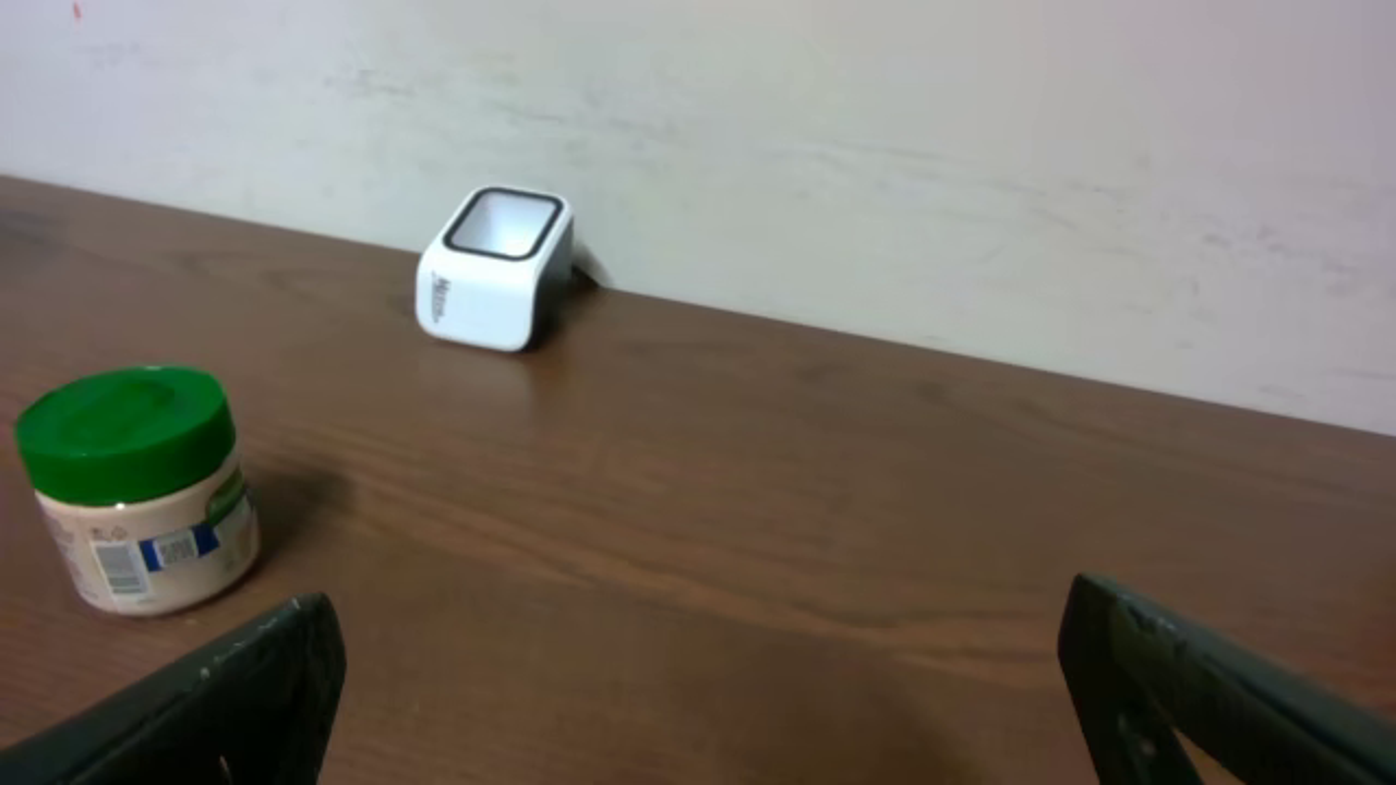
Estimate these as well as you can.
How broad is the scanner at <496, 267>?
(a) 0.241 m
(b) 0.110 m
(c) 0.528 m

b

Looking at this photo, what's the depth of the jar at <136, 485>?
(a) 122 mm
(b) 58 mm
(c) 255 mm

c

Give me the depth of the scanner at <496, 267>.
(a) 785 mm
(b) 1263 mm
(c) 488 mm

c

